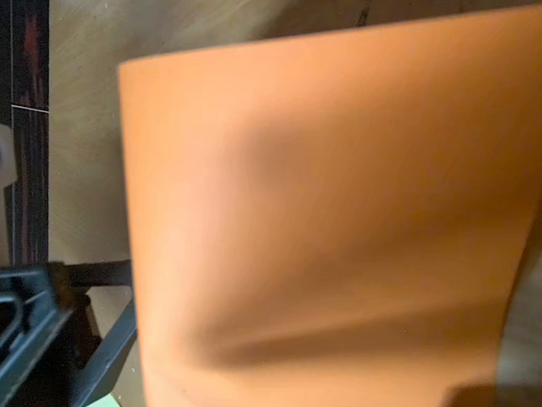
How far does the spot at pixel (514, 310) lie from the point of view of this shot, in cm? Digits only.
8.0
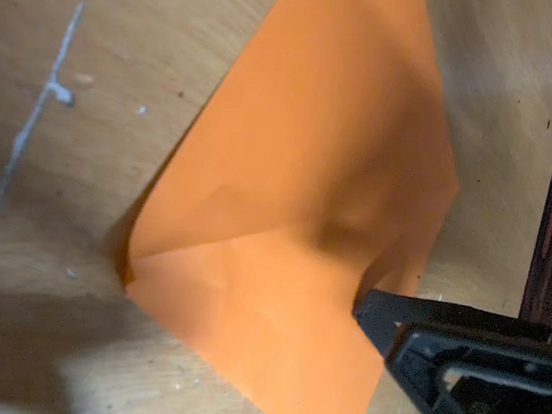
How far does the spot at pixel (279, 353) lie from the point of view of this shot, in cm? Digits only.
15.9
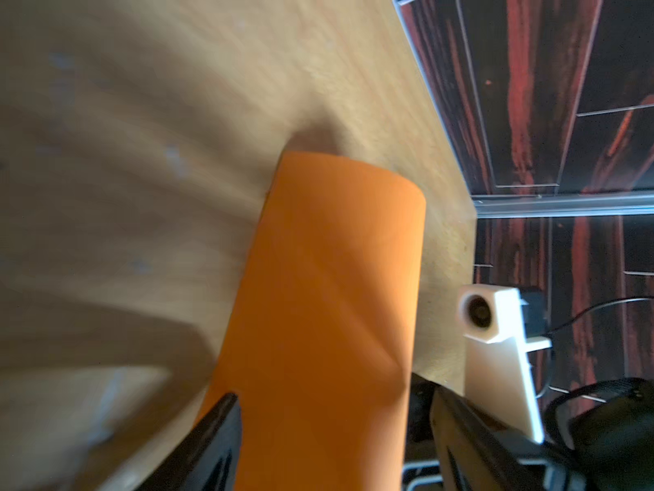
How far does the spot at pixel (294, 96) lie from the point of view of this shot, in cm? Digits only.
14.1
